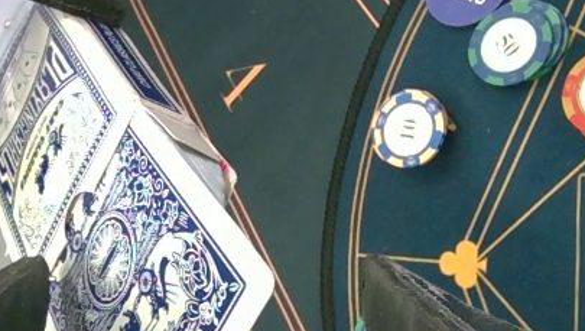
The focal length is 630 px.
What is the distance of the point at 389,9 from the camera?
385 mm

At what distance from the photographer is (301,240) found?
41.1 centimetres

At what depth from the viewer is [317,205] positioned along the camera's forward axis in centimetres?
40.6

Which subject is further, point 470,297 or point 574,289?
point 470,297

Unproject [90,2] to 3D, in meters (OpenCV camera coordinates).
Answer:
(-0.057, -0.046, 0.173)

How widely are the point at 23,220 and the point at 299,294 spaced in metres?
0.262

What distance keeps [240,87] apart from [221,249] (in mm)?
355

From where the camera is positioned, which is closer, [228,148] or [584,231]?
[584,231]

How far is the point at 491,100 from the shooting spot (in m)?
0.341

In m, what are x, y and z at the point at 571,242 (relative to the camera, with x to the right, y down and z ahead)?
(0.128, 0.036, 0.309)

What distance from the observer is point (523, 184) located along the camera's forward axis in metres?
0.326

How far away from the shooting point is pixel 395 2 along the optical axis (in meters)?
0.383

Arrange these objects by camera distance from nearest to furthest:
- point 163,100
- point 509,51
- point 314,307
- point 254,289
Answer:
point 254,289
point 163,100
point 509,51
point 314,307

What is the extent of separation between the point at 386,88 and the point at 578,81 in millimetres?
112

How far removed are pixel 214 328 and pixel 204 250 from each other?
0.048 feet

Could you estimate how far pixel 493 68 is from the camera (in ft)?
1.086

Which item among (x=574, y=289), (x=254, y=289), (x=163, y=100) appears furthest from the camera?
(x=574, y=289)

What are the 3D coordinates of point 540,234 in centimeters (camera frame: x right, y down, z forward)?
(11.8, 3.4, 31.8)

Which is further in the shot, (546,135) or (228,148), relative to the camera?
(228,148)

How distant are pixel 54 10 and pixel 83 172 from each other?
5.8 cm

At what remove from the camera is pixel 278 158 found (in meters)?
0.431

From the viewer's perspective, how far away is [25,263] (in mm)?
126

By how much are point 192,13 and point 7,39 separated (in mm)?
320
